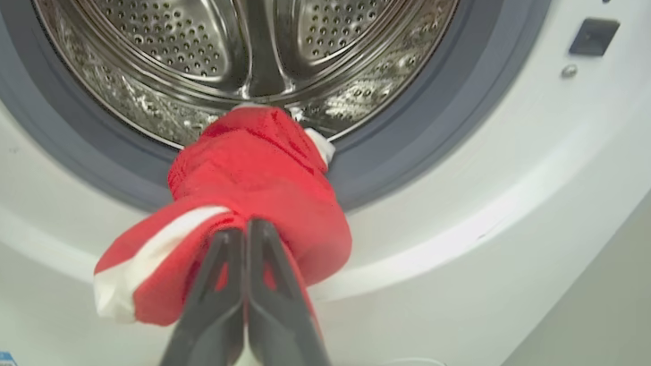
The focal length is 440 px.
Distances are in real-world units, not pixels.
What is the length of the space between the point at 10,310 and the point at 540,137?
0.46 meters

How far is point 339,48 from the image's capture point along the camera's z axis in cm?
69.4

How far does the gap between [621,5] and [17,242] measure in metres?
0.44

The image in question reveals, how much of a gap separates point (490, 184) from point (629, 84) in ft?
0.35

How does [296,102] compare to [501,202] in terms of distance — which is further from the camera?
[296,102]

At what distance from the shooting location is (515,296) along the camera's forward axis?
42.9 centimetres

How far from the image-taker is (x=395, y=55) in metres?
0.64

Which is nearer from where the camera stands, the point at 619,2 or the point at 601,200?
the point at 619,2

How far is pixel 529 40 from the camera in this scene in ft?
0.95

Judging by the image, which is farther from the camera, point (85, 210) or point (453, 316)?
point (453, 316)

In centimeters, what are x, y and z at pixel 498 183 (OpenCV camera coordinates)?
(13.0, 0.2, 36.0)

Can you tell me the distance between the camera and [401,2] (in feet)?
2.18

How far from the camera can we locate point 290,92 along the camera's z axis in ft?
2.33

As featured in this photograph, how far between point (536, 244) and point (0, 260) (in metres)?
0.44

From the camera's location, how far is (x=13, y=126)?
0.894 ft

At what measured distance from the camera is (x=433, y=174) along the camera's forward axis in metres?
0.35

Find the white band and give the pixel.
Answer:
[157,253]

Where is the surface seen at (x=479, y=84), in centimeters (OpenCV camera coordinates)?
(9.7, -6.2, 30.4)
